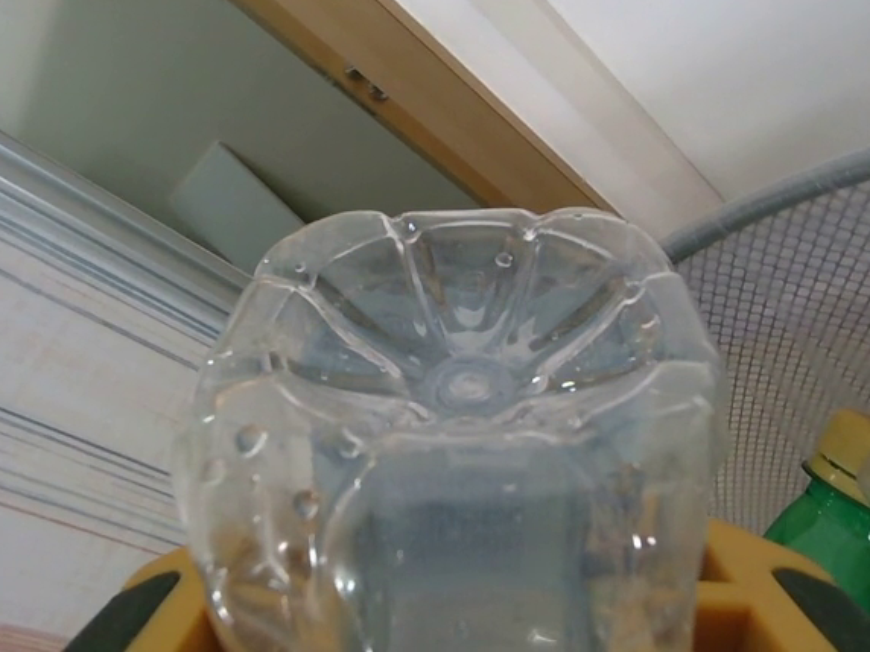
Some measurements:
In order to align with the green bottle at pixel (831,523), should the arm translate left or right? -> Right
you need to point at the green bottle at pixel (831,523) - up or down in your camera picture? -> Down
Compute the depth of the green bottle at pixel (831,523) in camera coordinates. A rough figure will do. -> Roughly 6 inches
